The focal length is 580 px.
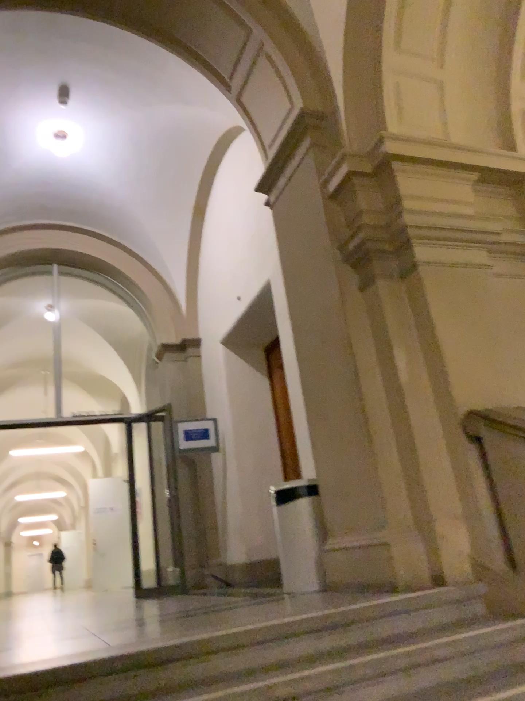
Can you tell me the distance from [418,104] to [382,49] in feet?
1.38

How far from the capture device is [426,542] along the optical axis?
119 inches

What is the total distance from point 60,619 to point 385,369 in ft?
7.20

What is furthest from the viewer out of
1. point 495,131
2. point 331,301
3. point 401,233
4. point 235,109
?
point 235,109

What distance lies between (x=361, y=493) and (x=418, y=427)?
52 cm

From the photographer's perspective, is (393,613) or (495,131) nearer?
(393,613)

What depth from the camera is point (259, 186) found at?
4.62 metres

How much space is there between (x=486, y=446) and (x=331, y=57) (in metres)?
2.74

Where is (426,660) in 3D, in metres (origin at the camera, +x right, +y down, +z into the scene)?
(0.68, 1.30, 2.40)

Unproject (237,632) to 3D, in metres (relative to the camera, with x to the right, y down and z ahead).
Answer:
(-0.10, 1.19, 2.40)

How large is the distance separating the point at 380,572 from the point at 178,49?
4.27 meters

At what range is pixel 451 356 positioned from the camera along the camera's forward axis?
10.6 feet

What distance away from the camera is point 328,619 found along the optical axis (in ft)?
8.44

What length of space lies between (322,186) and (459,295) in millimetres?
1165

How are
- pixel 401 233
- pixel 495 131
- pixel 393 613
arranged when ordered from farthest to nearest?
pixel 495 131
pixel 401 233
pixel 393 613

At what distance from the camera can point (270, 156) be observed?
4461 mm

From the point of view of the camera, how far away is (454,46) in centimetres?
403

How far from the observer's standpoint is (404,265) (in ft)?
11.4

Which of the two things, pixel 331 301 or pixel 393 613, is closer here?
pixel 393 613

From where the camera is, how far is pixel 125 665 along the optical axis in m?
2.31

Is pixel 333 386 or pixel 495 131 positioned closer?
pixel 333 386

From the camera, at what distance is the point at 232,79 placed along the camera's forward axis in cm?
464

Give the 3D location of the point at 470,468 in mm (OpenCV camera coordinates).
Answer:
(1087, 650, 3027)
